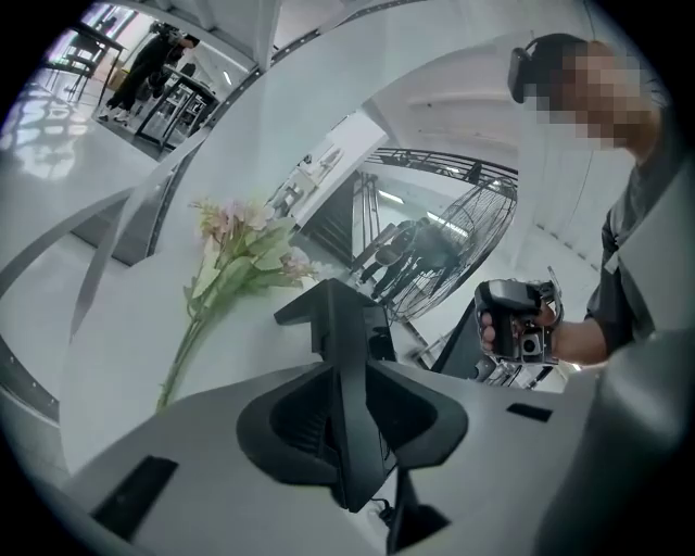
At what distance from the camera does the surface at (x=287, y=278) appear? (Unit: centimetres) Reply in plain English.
The camera sees the surface at (x=287, y=278) at a depth of 19.9 centimetres.
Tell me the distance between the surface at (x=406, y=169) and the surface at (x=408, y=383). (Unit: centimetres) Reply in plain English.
The estimated distance from the surface at (x=408, y=383) to the surface at (x=406, y=169) is 438.2 centimetres.
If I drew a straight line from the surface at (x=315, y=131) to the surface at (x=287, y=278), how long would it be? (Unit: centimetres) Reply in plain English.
The estimated distance from the surface at (x=287, y=278) to the surface at (x=315, y=131) is 37.0 centimetres.
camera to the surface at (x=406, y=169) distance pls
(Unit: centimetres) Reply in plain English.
The surface at (x=406, y=169) appears at a camera distance of 329.7 centimetres.
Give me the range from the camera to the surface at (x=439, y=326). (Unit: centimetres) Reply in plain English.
From where the picture was taken, the surface at (x=439, y=326) is about 269.8 centimetres away.
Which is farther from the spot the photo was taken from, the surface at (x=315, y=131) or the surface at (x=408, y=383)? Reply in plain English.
Measured from the camera, the farther of the surface at (x=315, y=131) and the surface at (x=408, y=383) is the surface at (x=315, y=131).
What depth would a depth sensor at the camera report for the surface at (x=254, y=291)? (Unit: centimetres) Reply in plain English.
The distance between the lens and the surface at (x=254, y=291) is 19.4 centimetres.
